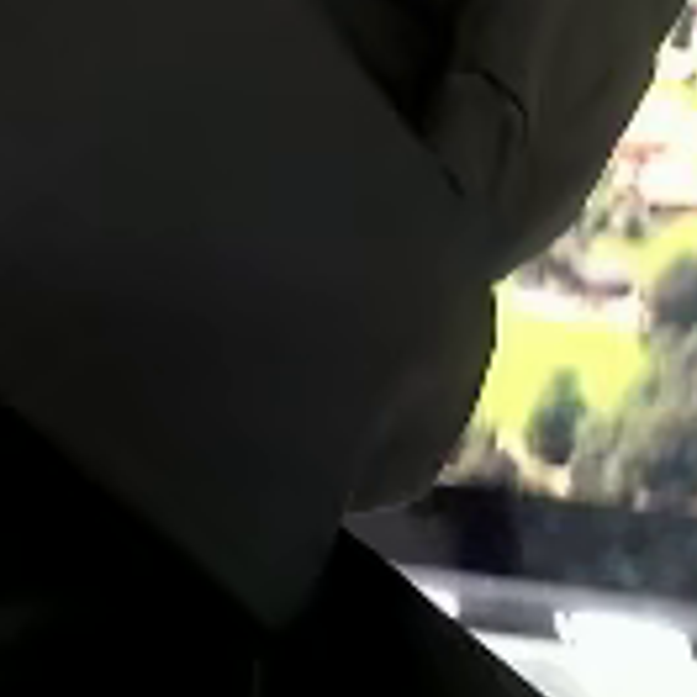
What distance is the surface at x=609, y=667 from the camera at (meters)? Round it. about 0.46 m
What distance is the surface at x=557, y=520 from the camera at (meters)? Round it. about 0.44 m
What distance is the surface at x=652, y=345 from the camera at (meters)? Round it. about 0.42 m
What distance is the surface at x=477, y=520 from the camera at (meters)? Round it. about 0.44 m
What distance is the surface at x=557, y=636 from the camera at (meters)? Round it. about 0.46 m
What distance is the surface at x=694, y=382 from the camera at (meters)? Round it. about 0.42 m
